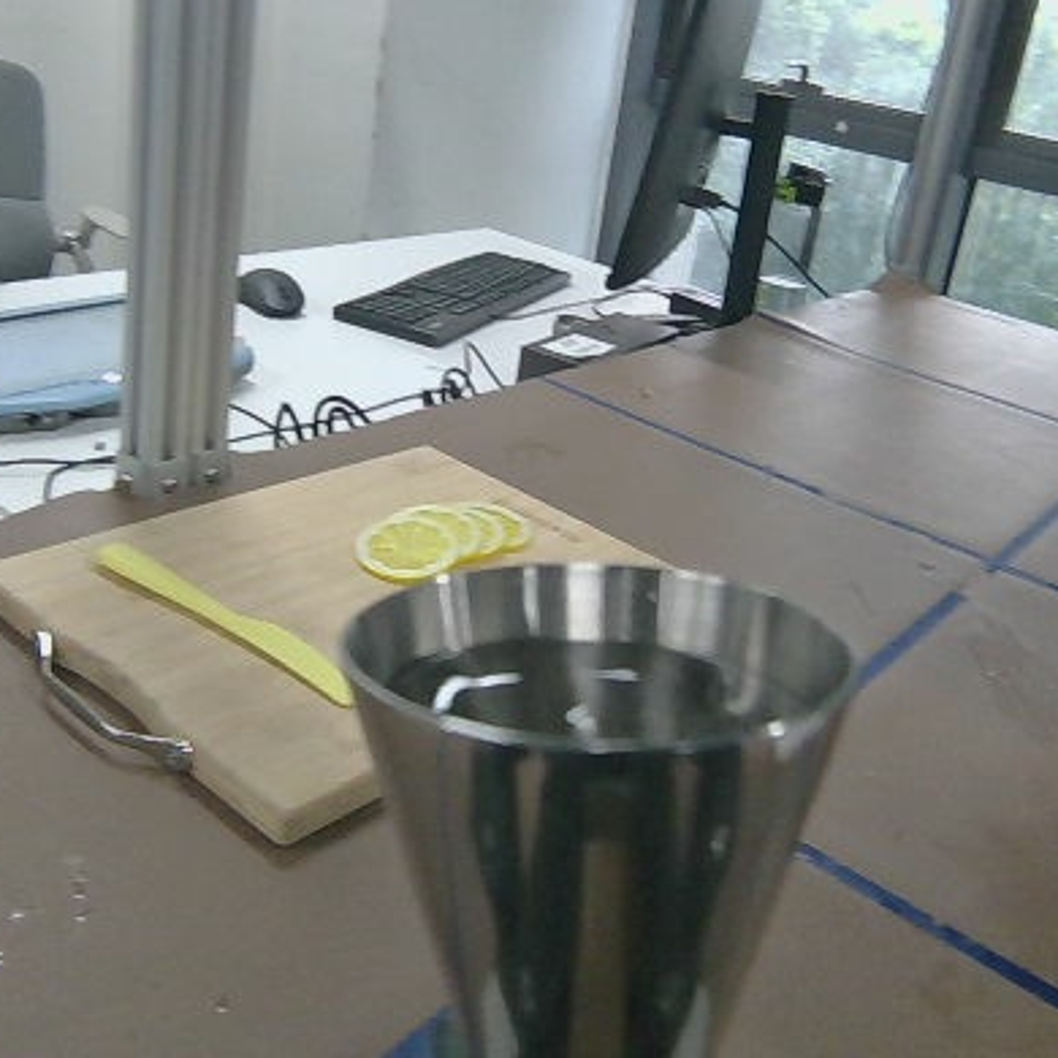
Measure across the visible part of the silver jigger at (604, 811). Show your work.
Real span ≈ 3.6 cm
Edge pixels: (389, 811), (807, 811)
Apparent span = 807 − 389 = 418 px
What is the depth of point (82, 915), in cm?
45.2
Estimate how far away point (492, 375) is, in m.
1.389
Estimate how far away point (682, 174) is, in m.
1.383
